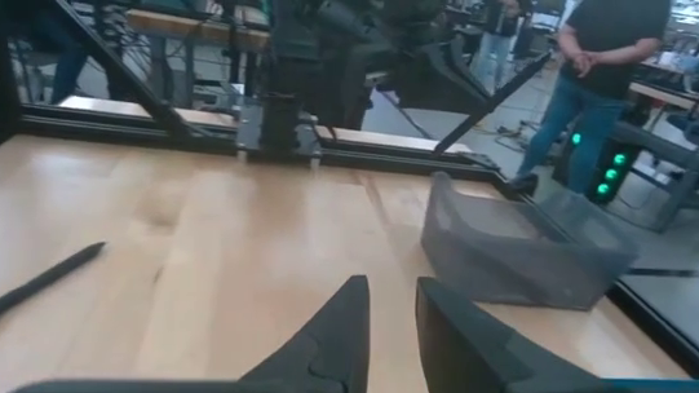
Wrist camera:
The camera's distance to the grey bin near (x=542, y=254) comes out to 39.4 cm.
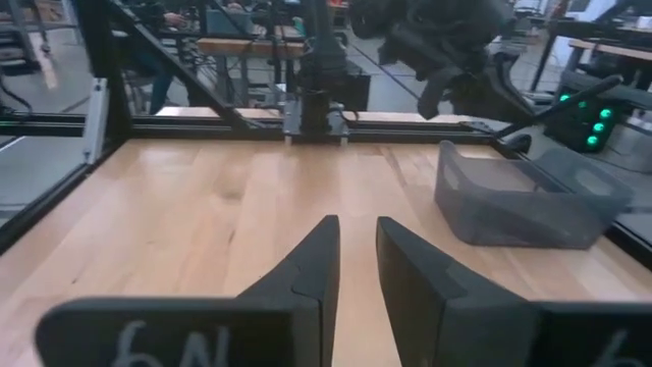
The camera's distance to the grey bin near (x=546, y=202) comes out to 36.6 cm.
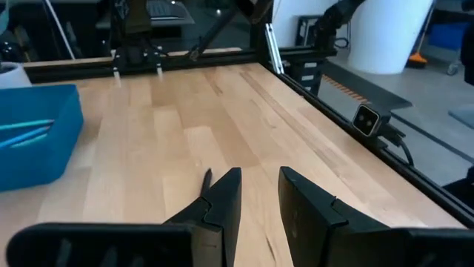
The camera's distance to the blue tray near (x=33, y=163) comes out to 29.1 cm.
